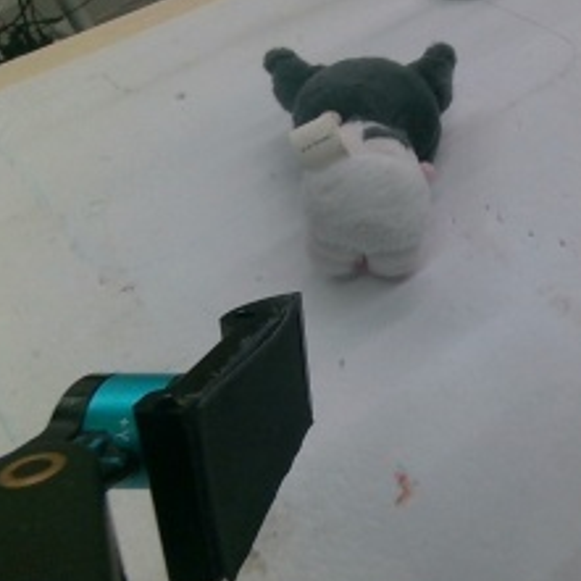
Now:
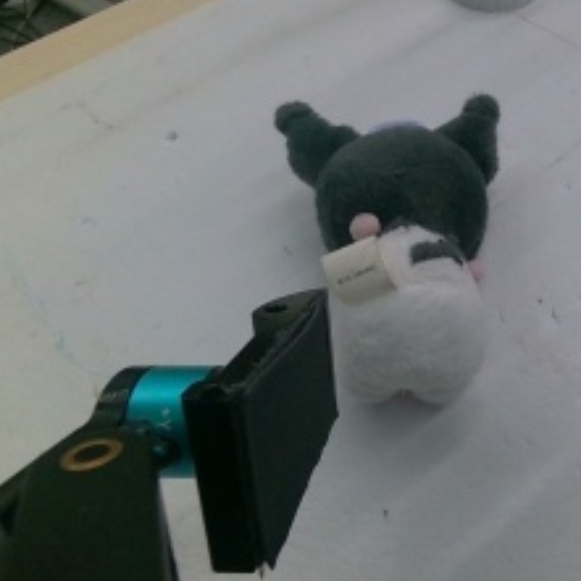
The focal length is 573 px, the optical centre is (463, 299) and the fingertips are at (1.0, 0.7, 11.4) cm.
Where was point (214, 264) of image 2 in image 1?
[209, 187]
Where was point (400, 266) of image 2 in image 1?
[354, 141]
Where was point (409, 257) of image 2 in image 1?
[362, 136]
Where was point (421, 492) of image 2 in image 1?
[376, 346]
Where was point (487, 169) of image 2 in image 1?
[441, 97]
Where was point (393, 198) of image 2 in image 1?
[353, 101]
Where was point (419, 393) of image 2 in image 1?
[372, 257]
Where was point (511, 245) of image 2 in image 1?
[465, 168]
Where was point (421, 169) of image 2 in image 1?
[378, 81]
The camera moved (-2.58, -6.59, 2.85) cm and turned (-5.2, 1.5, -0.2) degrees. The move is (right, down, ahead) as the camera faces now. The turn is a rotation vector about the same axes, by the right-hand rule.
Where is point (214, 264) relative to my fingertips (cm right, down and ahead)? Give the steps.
In image 1: (209, 187)
Lens distortion: small
Without the rotation = (209, 187) rotated by (5.2, -1.5, 0.2) degrees = (185, 129)
Shift in y = 129 − 264 = -135 px
Pixels from centre = 129 − 299 = -170 px
Depth = (focal length × move down − pixels from centre × move ahead) / shift = (573 × (-6.59) − (-170) × 2.85) / (-135) = (-3776.07 − (-484.5)) / (-135) = -3291.57 / (-135) = 24.4 cm
Right of the camera = (x − centre x) × depth / focal length = (214 − 463) × 24.4 / 573 = -10.6 cm
Down from the camera = (y − centre y) × depth / focal length = (264 − 299) × 24.4 / 573 = -1.5 cm
From the fingertips = (right, down, depth) − fingertips = (-10.6, -1.5, 24.4) − (1.0, 0.7, 11.4) = (-11.6, -2.2, 13.0) cm
Is that point where the fingertips would close? no
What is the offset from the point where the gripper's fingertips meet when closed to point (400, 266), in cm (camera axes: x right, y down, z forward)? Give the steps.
In image 1: (354, 141)
Lens distortion: small
Without the rotation = (354, 141) rotated by (5.2, -1.5, 0.2) degrees = (335, 82)
Shift in y = 82 − 266 = -184 px
Pixels from centre = 82 − 299 = -217 px
Depth = (focal length × move down − pixels from centre × move ahead) / shift = (573 × (-6.59) − (-217) × 2.85) / (-184) = (-3776.07 − (-618.45)) / (-184) = -3157.62 / (-184) = 17.2 cm
Right of the camera = (x − centre x) × depth / focal length = (400 − 463) × 17.2 / 573 = -1.9 cm
Down from the camera = (y − centre y) × depth / focal length = (266 − 299) × 17.2 / 573 = -1.0 cm
From the fingertips = (right, down, depth) − fingertips = (-1.9, -1.0, 17.2) − (1.0, 0.7, 11.4) = (-2.9, -1.7, 5.8) cm
Is that point where the fingertips would close? no
